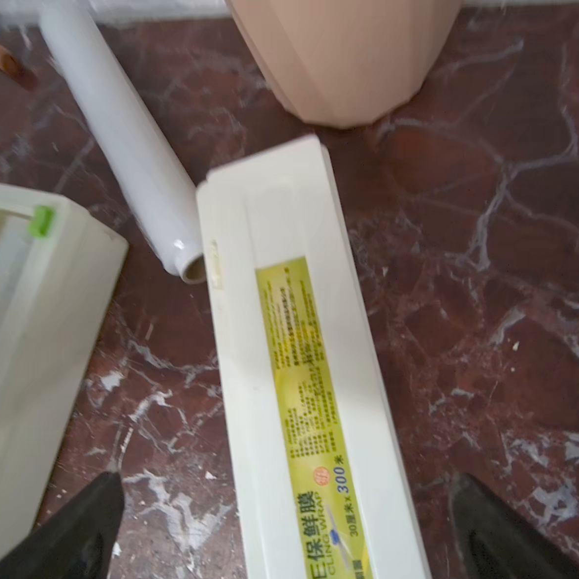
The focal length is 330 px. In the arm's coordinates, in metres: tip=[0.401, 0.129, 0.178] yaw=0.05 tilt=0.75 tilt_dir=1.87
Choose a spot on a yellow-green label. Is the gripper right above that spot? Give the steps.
Yellow-green label: at (306, 389)
Going straight down, the gripper lands at: (317, 447)
Gap right in the picture ≈ -0.005 m
Gap up in the picture ≈ 0.026 m
Picture right, in the arm's axes = (cos(yaw), sin(yaw)) = (cos(0.05), sin(0.05)) = (0.999, 0.050)
Picture up, in the arm's axes = (-sin(yaw), cos(yaw)) = (-0.050, 0.999)
Move = gap right × picture right + gap up × picture up = -0.005 × (0.999, 0.050) + 0.026 × (-0.050, 0.999) = (-0.006, 0.026) m
Target = tip + move = (0.401, 0.129) + (-0.006, 0.026) = (0.395, 0.155) m
Distance to move = √((-0.006)² + 0.026²) = 0.027 m
Lined up (within 0.02 m)? 0.027 ≥ 0.02, so no
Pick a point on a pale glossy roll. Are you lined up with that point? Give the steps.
Pale glossy roll: at (127, 146)
Going straight down, the gripper lands at: (317, 447)
Gap right in the picture ≈ -0.168 m
Gap up in the picture ≈ 0.219 m
Picture right, in the arm's axes = (cos(yaw), sin(yaw)) = (cos(0.05), sin(0.05)) = (0.999, 0.050)
Picture up, in the arm's axes = (-sin(yaw), cos(yaw)) = (-0.050, 0.999)
Move = gap right × picture right + gap up × picture up = -0.168 × (0.999, 0.050) + 0.219 × (-0.050, 0.999) = (-0.179, 0.210) m
Target = tip + move = (0.401, 0.129) + (-0.179, 0.210) = (0.222, 0.339) m
Distance to move = √((-0.179)² + 0.210²) = 0.276 m
Lined up (within 0.02 m)? 0.276 ≥ 0.02, so no
